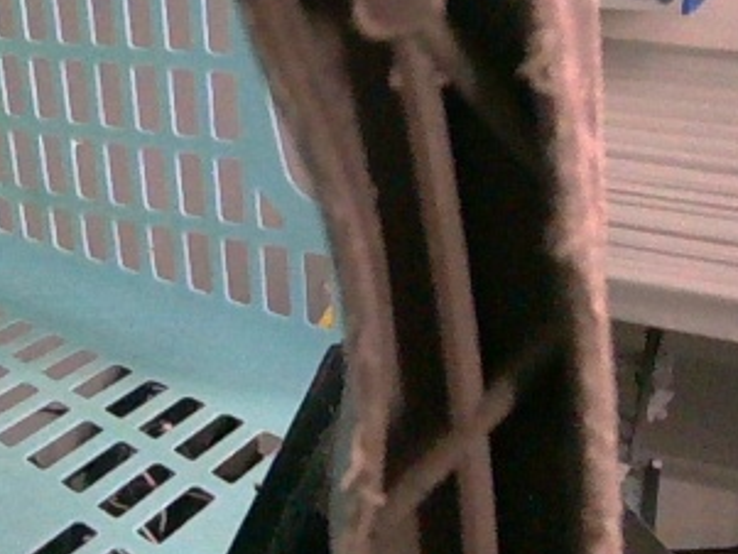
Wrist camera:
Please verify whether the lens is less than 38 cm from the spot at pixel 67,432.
yes
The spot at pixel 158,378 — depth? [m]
around 0.315 m
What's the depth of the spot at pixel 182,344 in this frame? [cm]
around 32.1 cm
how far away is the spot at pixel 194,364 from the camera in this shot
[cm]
around 31.9 cm
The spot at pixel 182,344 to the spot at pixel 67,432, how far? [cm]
around 4.7 cm
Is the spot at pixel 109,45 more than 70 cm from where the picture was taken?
no
